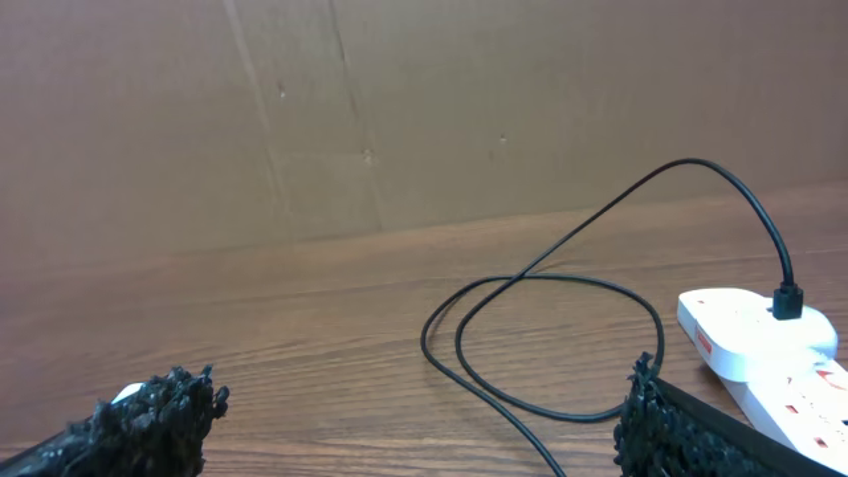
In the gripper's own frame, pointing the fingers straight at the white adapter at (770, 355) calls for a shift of 21 cm right and 10 cm down.
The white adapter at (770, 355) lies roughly 27 cm from the fingertips.
